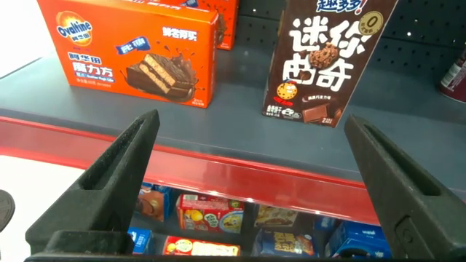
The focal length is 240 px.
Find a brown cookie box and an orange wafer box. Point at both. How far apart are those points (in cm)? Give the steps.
Brown cookie box: pixel (328, 62), depth: about 23.3 cm
Orange wafer box: pixel (135, 50), depth: about 24.6 cm
Difference across the image: about 19.5 cm
Depth difference = 24.6 - 23.3 = 1.3 cm
Total distance = sqrt(difference across the image^2 + depth difference^2) = sqrt(19.5^2 + 1.3^2) = 19.5 cm
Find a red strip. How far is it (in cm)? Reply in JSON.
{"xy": [218, 171], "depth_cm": 22.8}
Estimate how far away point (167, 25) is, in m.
0.223
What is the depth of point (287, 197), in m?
0.231
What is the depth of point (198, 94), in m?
0.270
